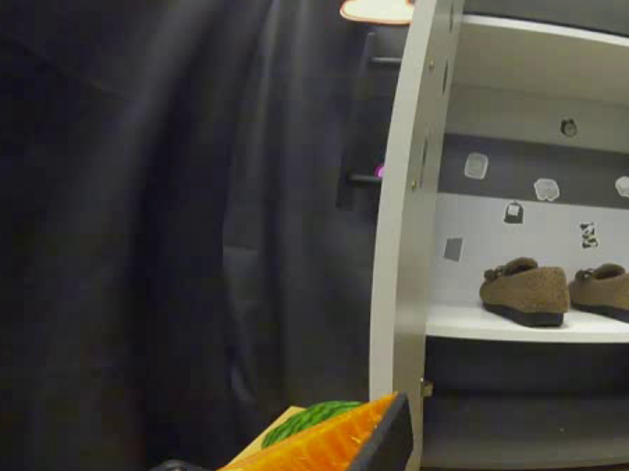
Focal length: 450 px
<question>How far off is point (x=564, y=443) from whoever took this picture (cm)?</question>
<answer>49.1 cm</answer>
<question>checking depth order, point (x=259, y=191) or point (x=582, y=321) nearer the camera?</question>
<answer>Point (x=582, y=321)</answer>
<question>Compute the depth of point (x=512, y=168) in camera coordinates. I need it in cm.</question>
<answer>70.0 cm</answer>
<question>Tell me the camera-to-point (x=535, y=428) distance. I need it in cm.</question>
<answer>55.1 cm</answer>
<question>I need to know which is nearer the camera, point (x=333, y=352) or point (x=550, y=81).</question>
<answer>Point (x=550, y=81)</answer>
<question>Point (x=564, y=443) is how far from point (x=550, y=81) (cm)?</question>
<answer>65.7 cm</answer>
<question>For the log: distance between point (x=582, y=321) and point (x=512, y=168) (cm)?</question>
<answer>33.7 cm</answer>
